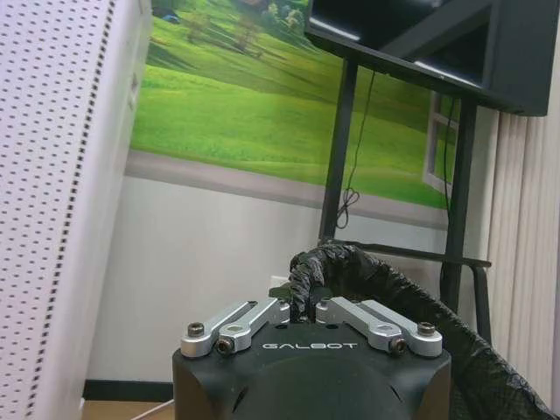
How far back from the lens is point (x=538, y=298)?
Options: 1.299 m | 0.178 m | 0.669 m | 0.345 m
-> 1.299 m
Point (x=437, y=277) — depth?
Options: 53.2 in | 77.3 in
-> 53.2 in
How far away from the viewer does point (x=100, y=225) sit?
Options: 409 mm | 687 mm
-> 687 mm
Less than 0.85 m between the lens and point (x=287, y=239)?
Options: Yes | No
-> No
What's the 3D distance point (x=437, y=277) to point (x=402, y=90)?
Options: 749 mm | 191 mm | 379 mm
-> 749 mm
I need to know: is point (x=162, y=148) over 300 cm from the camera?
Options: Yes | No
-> No
